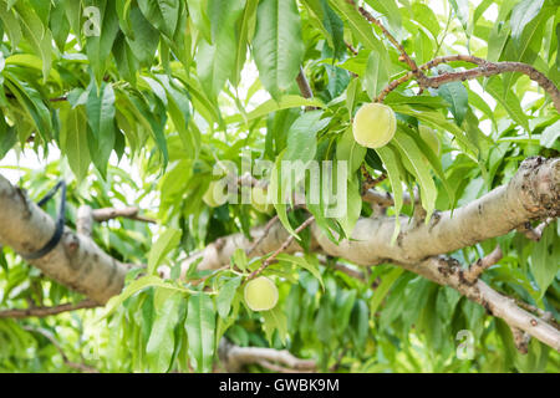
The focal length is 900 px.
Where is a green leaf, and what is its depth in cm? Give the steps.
Pixel: (276, 107)
Edges: (225, 118), (320, 100)
Size in pixels = √((320 - 225)² + (118 - 100)²) = 97 px
Real size ≈ 9.8 cm
Distance from the camera = focal length × real size / size in pixels = 900 × 9.8 / 97 = 90.9 cm
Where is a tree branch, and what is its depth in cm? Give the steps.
Pixel: (261, 358)
Edges: (218, 352), (315, 366)
Size in pixels = √((315 - 218)² + (366 - 352)²) = 98 px
Real size ≈ 20.2 cm
Distance from the camera = focal length × real size / size in pixels = 900 × 20.2 / 98 = 185.5 cm
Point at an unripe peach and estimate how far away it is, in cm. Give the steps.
Pixel: (373, 124)
Edges: (361, 144), (387, 106)
Size in pixels = √((387 - 361)² + (144 - 106)²) = 46 px
Real size ≈ 4.4 cm
Distance from the camera = focal length × real size / size in pixels = 900 × 4.4 / 46 = 86.1 cm
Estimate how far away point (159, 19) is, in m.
0.777
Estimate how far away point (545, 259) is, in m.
1.168
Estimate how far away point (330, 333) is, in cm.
170.6
